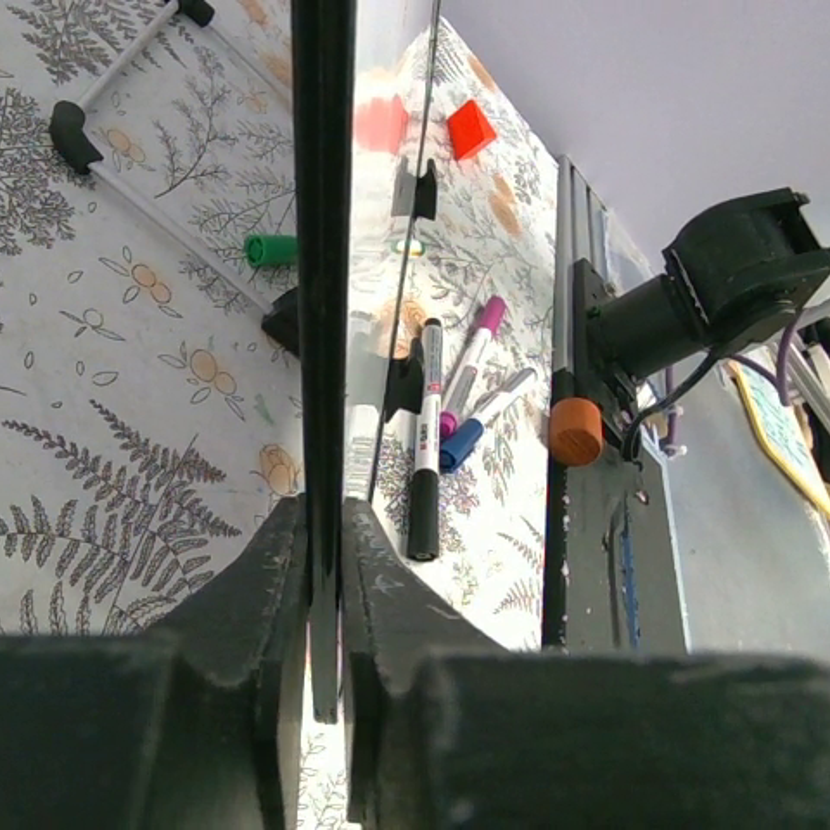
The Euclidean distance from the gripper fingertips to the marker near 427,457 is 17.1 centimeters.
